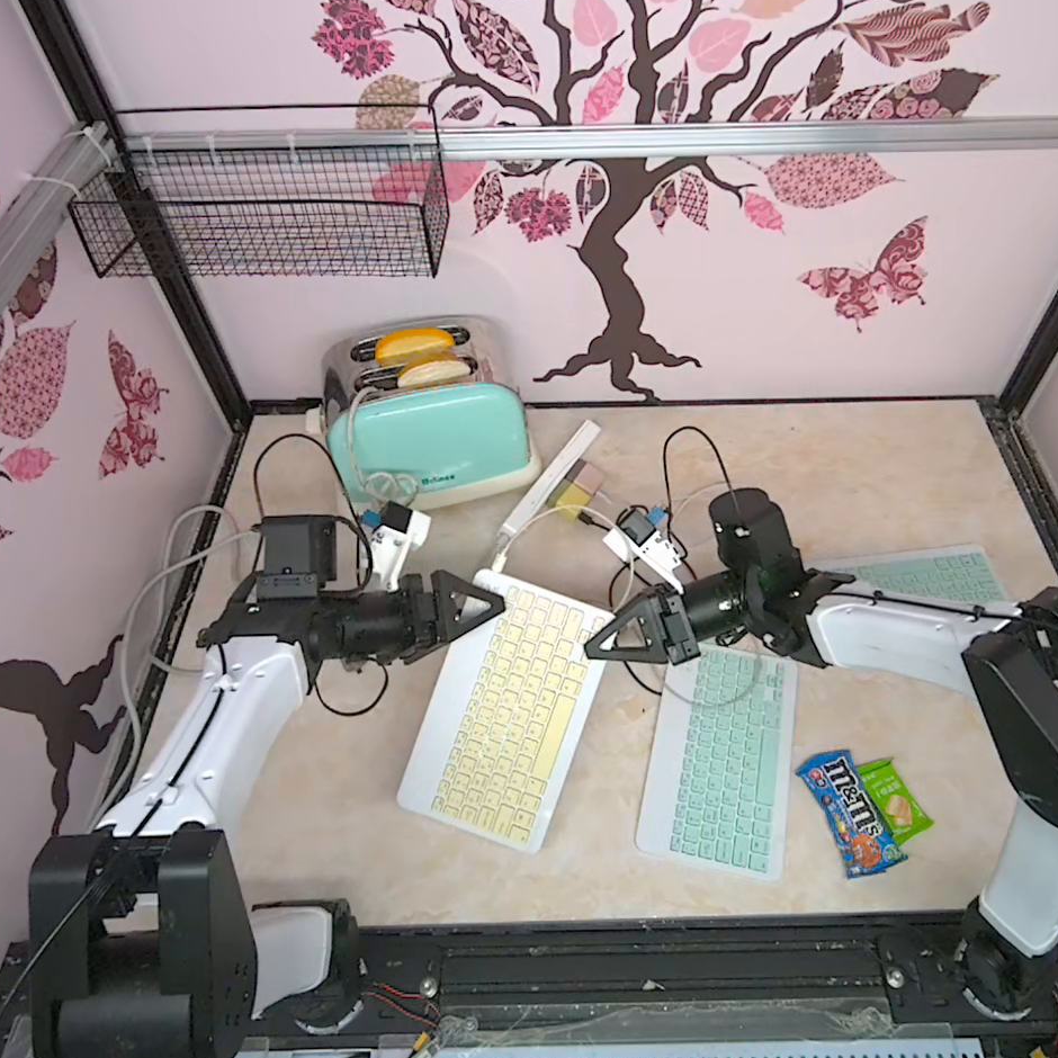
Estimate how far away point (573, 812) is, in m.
0.861
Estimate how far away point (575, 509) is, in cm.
108.7
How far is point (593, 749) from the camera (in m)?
0.899
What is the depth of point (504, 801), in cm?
79.3
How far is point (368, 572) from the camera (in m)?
0.734
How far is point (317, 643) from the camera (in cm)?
62.5
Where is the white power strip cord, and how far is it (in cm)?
(169, 573), 105.8 cm
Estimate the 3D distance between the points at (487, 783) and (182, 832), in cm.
39.4
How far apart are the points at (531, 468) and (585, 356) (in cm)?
20.9
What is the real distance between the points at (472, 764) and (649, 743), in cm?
20.9
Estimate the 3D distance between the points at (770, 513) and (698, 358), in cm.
55.1
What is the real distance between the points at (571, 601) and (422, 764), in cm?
21.5
